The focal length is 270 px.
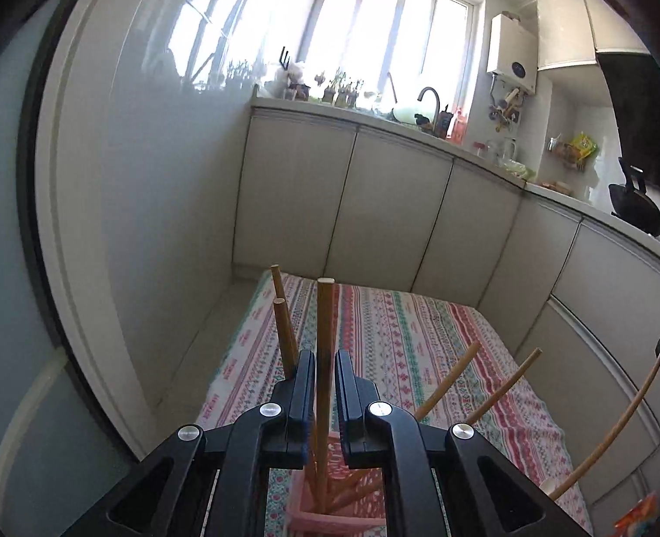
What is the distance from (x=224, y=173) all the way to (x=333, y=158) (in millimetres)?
397

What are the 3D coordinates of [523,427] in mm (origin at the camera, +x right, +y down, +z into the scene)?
(336, 262, 309)

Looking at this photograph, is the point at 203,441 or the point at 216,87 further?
the point at 216,87

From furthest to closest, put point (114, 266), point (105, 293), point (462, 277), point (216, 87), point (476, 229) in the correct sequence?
1. point (462, 277)
2. point (476, 229)
3. point (216, 87)
4. point (114, 266)
5. point (105, 293)

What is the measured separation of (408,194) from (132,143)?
3.060 feet

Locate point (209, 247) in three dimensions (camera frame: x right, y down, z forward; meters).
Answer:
(-0.389, -0.074, 0.810)

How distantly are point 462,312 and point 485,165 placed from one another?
689 mm

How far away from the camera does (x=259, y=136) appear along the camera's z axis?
902 millimetres

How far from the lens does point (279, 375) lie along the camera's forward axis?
0.350m

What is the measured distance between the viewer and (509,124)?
127.7cm

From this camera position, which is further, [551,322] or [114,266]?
[551,322]

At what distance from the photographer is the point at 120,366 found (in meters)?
0.217

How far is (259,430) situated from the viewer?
0.065 m

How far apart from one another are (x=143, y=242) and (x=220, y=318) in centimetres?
52.9

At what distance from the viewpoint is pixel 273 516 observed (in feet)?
0.555

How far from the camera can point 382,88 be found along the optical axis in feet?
4.417

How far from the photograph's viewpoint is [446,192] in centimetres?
99.2

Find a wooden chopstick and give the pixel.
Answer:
(325, 314)

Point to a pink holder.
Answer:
(324, 521)
